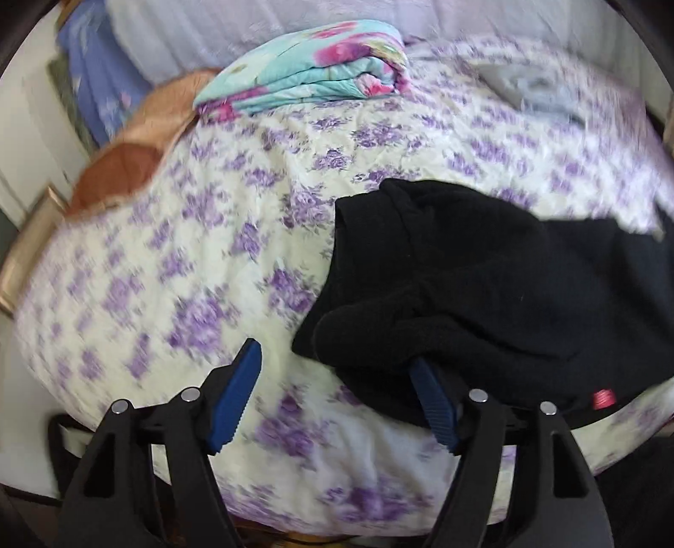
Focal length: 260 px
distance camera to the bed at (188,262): 0.227 metres
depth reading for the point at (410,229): 0.147 metres
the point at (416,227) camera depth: 0.147 metres
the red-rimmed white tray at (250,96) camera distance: no red-rimmed white tray in this image
